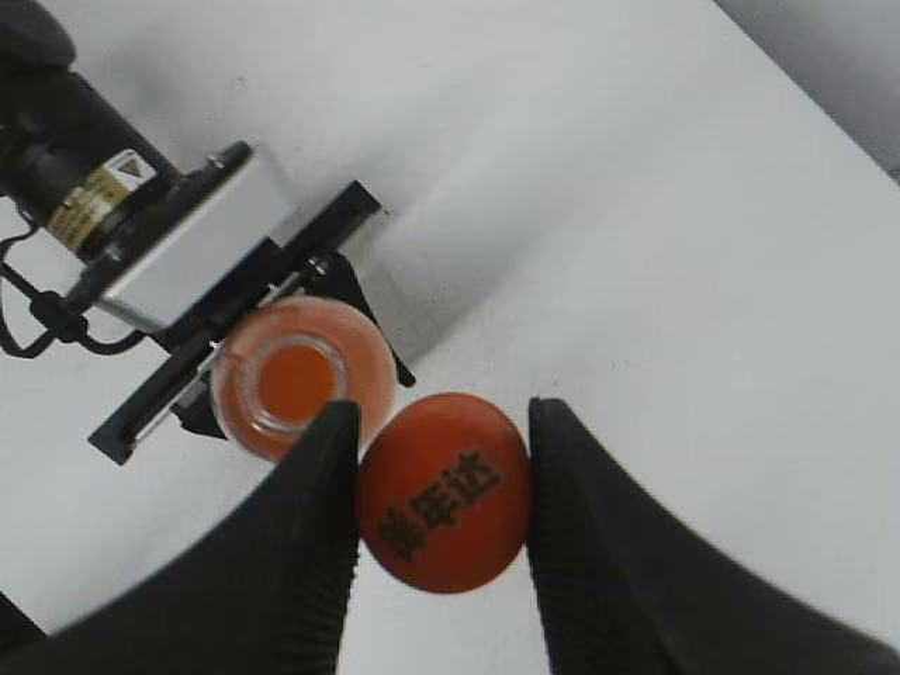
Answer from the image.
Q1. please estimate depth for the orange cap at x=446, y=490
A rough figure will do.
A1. It's 10 cm away.

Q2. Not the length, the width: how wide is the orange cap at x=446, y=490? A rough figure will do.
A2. About 3 cm.

